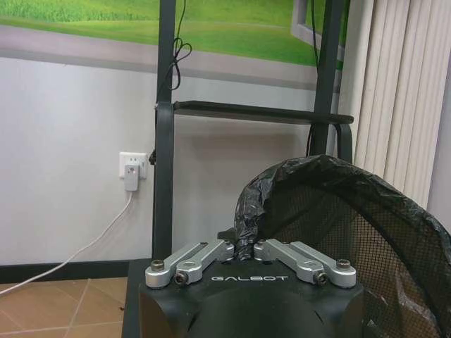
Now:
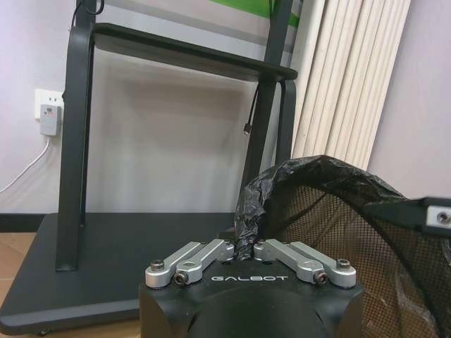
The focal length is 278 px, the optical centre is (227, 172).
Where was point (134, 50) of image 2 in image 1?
[206, 114]
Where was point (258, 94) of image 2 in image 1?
[311, 135]
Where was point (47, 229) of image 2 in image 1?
[136, 276]
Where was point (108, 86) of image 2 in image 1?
[177, 143]
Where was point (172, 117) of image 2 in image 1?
[233, 164]
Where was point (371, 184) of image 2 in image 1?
on the gripper
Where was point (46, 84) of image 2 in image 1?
[128, 147]
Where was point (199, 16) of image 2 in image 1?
[251, 74]
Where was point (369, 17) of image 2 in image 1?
[413, 54]
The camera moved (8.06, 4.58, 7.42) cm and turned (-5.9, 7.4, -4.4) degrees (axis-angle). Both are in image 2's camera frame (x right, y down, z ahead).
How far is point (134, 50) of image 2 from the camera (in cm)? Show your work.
In image 1: (206, 114)
Lens distortion: small
Corrected for the turn = (206, 114) rotated by (5.9, -7.4, 4.4) degrees = (174, 79)
Parallax in x = 174 − 134 = 40 px
Pixels from centre = 174 − 227 = -53 px
Depth = (focal length × move right − pixels from centre × move ahead) / parallax = (278 × 8.06 − (-53) × 7.42) / 40 = (2240.68 − (-393.26)) / 40 = 2633.94 / 40 = 65.8 cm
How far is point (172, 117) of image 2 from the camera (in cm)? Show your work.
In image 1: (233, 164)
Lens distortion: small
Corrected for the turn = (233, 164) rotated by (5.9, -7.4, 4.4) degrees = (199, 134)
Parallax in x = 199 − 172 = 27 px
Pixels from centre = 199 − 227 = -28 px
Depth = (focal length × move right − pixels from centre × move ahead) / parallax = (278 × 8.06 − (-28) × 7.42) / 27 = (2240.68 − (-207.76)) / 27 = 2448.44 / 27 = 90.7 cm
